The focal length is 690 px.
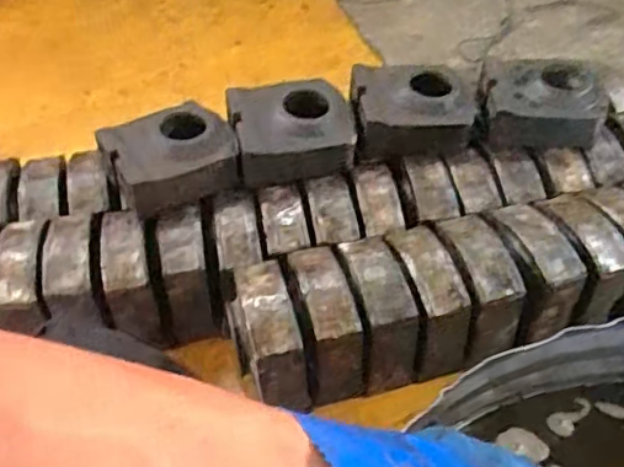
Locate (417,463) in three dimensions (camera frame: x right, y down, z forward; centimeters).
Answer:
(5.6, 12.3, 37.0)

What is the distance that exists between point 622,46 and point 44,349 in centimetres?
173.2

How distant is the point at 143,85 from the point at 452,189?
0.923 meters

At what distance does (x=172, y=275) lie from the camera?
0.997m

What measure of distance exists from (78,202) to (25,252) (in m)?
0.129

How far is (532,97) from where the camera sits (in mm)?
1120

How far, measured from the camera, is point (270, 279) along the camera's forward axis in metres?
0.966

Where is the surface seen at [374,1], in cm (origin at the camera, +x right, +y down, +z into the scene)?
(17.8, -65.7, 196.4)

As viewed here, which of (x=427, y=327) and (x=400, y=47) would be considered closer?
(x=427, y=327)

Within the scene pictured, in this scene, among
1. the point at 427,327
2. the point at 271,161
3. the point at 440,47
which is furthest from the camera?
the point at 440,47

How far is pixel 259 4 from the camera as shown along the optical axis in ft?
6.605

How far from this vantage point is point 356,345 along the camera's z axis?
3.016 feet

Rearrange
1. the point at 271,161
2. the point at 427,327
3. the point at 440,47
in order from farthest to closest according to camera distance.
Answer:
the point at 440,47
the point at 271,161
the point at 427,327

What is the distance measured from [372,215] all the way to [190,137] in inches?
12.08

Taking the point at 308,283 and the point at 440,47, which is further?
the point at 440,47

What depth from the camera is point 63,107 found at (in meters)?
1.531

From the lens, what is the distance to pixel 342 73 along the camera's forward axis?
176.0 centimetres

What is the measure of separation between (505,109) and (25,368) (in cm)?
92.5

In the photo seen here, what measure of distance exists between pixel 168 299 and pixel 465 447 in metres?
0.642

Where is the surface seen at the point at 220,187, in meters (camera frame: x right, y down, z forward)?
(-0.143, -0.072, 1.089)

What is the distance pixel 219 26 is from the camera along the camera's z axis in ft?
6.363

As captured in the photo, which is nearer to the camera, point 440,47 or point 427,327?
point 427,327

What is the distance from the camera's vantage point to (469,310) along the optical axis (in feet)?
3.072
